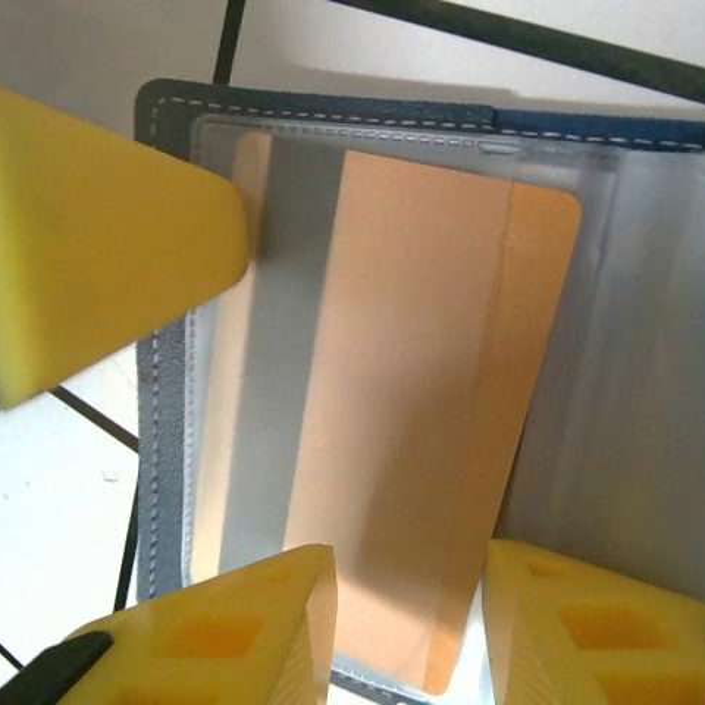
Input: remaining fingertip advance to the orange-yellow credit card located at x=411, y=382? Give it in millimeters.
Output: 15
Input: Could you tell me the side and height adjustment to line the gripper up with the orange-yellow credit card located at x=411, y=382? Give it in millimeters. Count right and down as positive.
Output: [0, -27]
